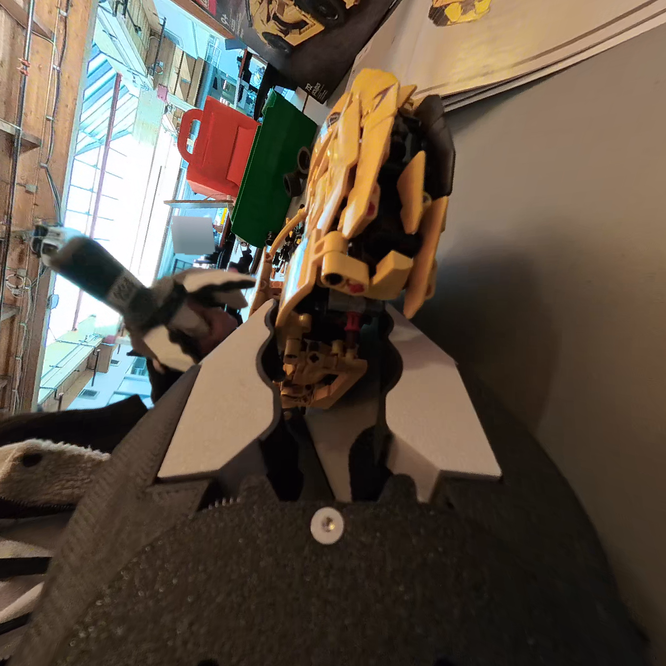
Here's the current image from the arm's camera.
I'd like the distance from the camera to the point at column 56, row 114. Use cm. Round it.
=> About 383 centimeters.
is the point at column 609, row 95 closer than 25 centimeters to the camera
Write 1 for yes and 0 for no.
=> 1
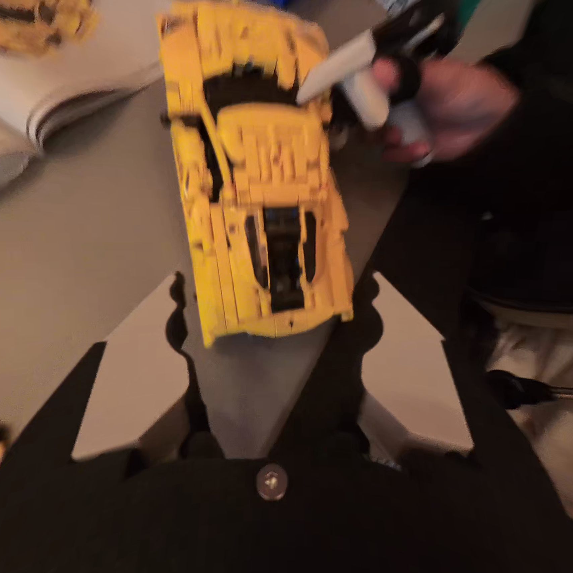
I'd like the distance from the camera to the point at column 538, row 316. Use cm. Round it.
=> About 26 centimeters.
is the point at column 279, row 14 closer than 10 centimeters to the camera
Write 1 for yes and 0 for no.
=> 0
